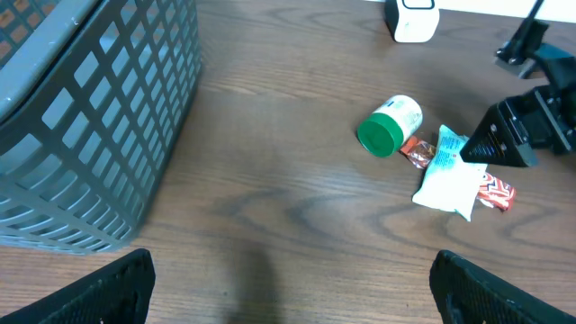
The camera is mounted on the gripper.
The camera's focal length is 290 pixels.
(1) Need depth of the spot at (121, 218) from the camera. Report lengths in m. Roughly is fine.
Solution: about 0.31 metres
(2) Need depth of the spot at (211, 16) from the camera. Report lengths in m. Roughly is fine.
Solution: about 0.62 metres
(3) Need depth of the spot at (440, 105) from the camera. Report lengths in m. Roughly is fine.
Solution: about 0.54 metres
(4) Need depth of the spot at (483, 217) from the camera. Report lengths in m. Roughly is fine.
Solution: about 0.43 metres
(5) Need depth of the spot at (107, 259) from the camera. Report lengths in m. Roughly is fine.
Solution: about 0.36 metres
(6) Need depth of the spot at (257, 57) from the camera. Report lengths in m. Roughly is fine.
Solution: about 0.57 metres
